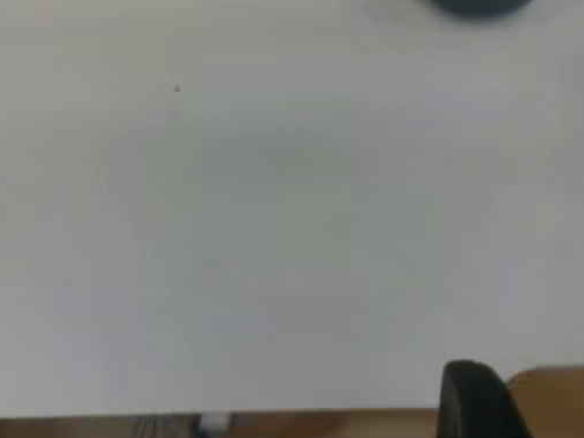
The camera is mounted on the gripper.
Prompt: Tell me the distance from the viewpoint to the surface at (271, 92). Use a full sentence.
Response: The camera is separated from the surface at (271, 92) by 52.8 centimeters.

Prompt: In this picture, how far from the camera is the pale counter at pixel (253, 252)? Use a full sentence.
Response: The camera is separated from the pale counter at pixel (253, 252) by 48.8 centimeters.

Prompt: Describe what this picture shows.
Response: A blurry close view of a mostly bare, pale flat surface, with a dark rounded shape at the top edge, a black gripper part at the lower right and brown areas along the bottom.

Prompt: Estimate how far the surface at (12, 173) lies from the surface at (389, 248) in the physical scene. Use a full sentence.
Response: The distance of the surface at (389, 248) from the surface at (12, 173) is about 27.4 centimeters.

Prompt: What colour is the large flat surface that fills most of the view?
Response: The large flat surface is a pale greyish white.

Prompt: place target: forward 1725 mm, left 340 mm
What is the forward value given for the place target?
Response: The forward value is 1725 mm.

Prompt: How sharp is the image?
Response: Blurry and low in detail.

